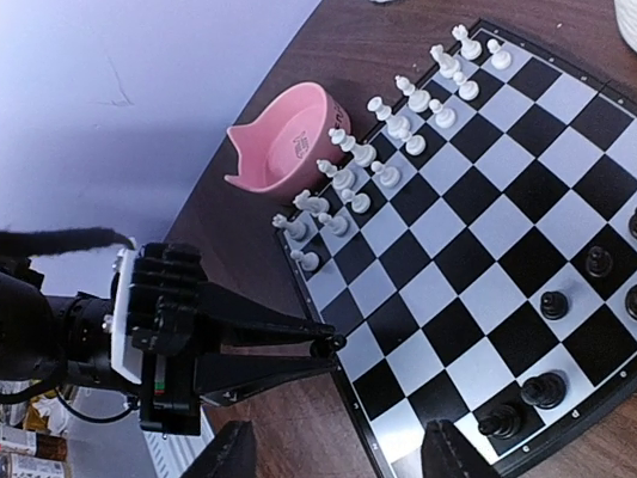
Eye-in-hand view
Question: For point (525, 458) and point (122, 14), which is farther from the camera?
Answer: point (122, 14)

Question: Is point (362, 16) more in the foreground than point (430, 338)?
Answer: No.

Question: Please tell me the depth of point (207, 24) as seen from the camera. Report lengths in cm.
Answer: 52.7

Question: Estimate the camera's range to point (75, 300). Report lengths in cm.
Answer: 21.5

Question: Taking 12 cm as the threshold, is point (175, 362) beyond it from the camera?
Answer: Yes.

